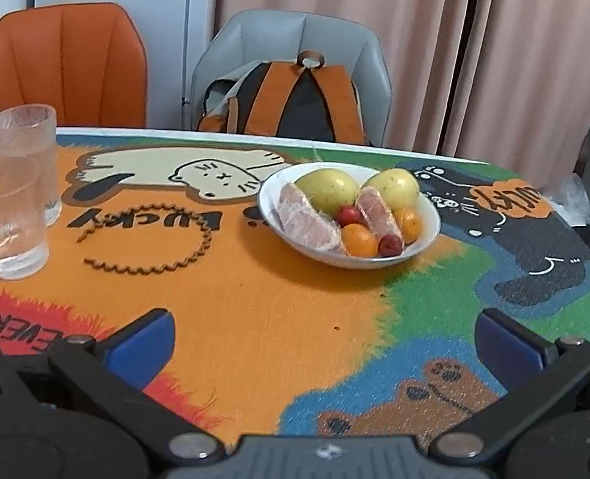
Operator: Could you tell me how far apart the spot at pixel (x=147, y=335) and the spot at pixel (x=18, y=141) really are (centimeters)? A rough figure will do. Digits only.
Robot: 39
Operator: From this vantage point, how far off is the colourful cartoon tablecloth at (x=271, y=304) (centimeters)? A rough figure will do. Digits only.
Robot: 42
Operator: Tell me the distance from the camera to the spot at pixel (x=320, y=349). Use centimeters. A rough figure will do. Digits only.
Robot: 38
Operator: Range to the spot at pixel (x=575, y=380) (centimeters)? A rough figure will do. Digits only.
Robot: 7
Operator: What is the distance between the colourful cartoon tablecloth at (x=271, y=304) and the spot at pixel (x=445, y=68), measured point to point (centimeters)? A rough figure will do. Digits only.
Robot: 160
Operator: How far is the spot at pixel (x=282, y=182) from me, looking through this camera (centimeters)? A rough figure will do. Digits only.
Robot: 54
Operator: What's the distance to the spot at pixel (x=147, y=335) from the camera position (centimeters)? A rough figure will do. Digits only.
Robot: 12
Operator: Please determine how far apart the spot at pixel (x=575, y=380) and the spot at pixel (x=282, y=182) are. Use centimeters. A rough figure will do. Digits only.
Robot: 48
